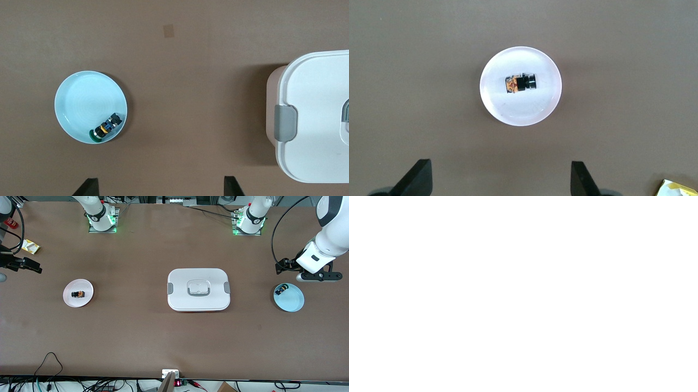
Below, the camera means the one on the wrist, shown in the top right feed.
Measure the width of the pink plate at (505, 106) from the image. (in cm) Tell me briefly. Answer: 18.5 centimetres or so.
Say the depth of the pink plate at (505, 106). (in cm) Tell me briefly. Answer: I'd estimate 55.8 centimetres.
